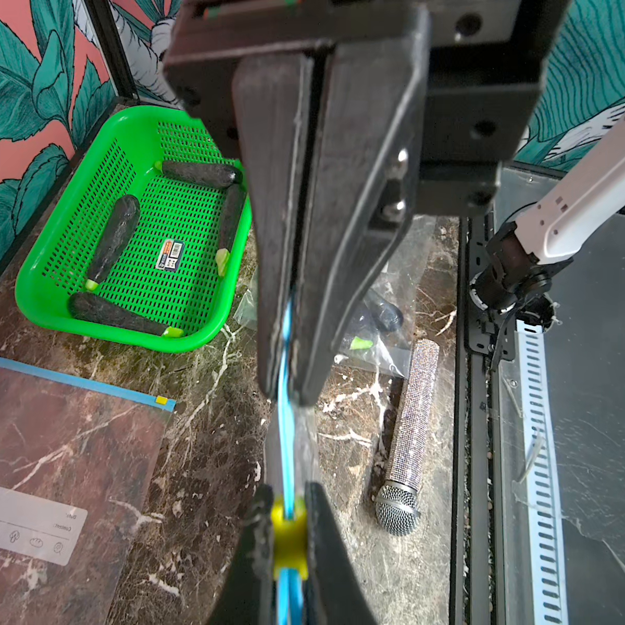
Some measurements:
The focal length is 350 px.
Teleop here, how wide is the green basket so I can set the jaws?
Around 26.8 centimetres across.
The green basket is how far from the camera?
The camera is 54.0 centimetres from the green basket.
